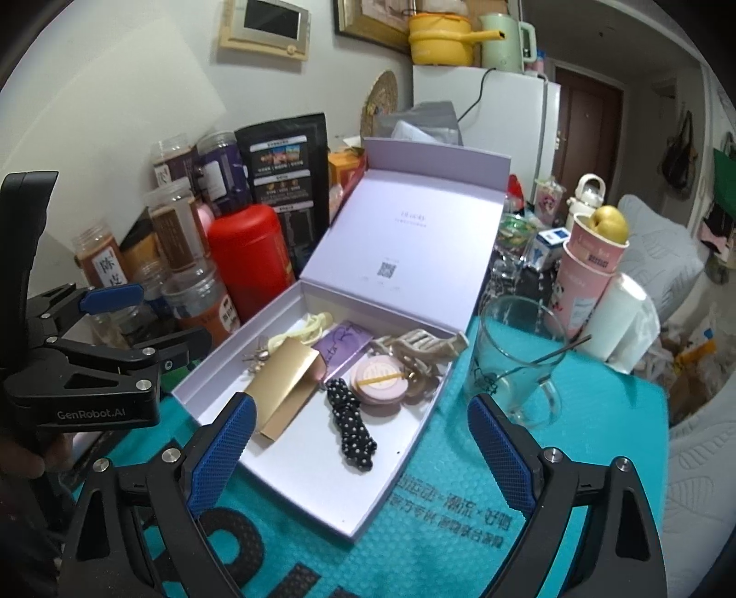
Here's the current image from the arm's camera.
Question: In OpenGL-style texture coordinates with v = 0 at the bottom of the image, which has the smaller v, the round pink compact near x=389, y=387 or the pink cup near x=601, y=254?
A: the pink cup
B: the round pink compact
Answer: B

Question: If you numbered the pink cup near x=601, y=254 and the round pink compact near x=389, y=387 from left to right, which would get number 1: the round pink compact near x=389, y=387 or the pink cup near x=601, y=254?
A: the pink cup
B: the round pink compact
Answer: B

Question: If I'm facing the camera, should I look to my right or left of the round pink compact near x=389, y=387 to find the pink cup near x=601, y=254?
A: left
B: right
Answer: A

